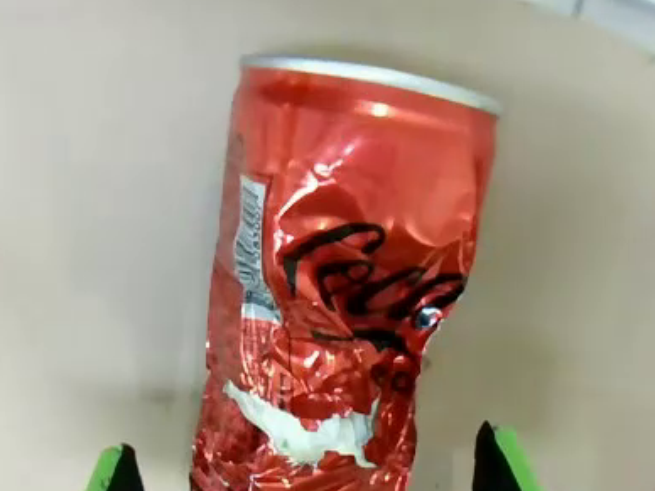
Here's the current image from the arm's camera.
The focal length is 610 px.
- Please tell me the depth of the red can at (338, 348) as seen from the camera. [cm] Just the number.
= 10.6
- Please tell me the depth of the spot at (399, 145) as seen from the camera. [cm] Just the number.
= 10.0
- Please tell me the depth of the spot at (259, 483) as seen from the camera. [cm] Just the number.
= 10.8
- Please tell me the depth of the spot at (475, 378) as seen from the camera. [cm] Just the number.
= 15.8
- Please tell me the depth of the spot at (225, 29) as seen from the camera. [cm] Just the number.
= 13.7
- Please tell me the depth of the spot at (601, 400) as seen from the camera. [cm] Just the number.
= 15.9
